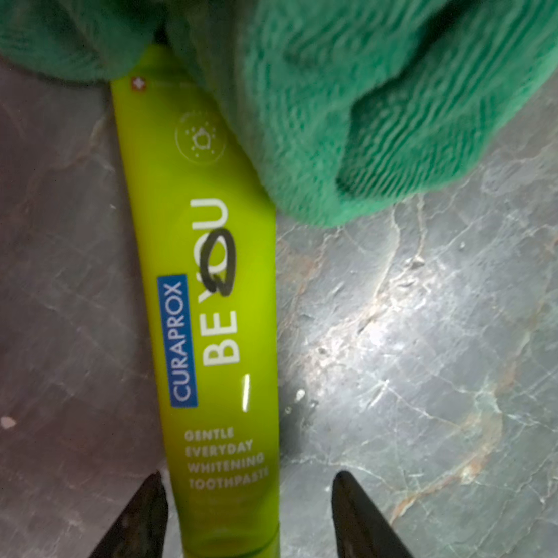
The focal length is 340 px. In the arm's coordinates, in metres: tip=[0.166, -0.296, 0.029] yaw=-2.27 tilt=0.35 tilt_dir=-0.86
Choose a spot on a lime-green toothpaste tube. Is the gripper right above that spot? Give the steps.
Lime-green toothpaste tube: pixel (214, 322)
Spot straight below the gripper: (249, 489)
Gap right in the picture: about -0.010 m
Gap up in the picture: about 0.046 m
Picture right, in the arm's axes = (cos(yaw), sin(yaw)) = (cos(-2.27), sin(-2.27)) = (-0.644, -0.765)
Picture up, in the arm's axes = (-sin(yaw), cos(yaw)) = (0.765, -0.644)
Move = gap right * picture right + gap up * picture up = -0.010 * (-0.644, -0.765) + 0.046 * (0.765, -0.644) = (0.042, -0.022) m
New position = tip + move = (0.166, -0.296) + (0.042, -0.022) = (0.208, -0.318) m
Distance to move = sqrt(0.042^2 + (-0.022)^2) = 0.047 m
Lined up (within 0.02 m)? 0.047 >= 0.02, so no
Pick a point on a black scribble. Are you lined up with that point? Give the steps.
Black scribble: pixel (221, 261)
Spot straight below the gripper: (249, 489)
Gap right in the picture: about -0.008 m
Gap up in the picture: about 0.060 m
Picture right, in the arm's axes = (cos(yaw), sin(yaw)) = (cos(-2.27), sin(-2.27)) = (-0.644, -0.765)
Picture up, in the arm's axes = (-sin(yaw), cos(yaw)) = (0.765, -0.644)
Move = gap right * picture right + gap up * picture up = -0.008 * (-0.644, -0.765) + 0.060 * (0.765, -0.644) = (0.051, -0.033) m
New position = tip + move = (0.166, -0.296) + (0.051, -0.033) = (0.217, -0.329) m
Distance to move = sqrt(0.051^2 + (-0.033)^2) = 0.061 m
Lined up (within 0.02 m)? 0.061 >= 0.02, so no
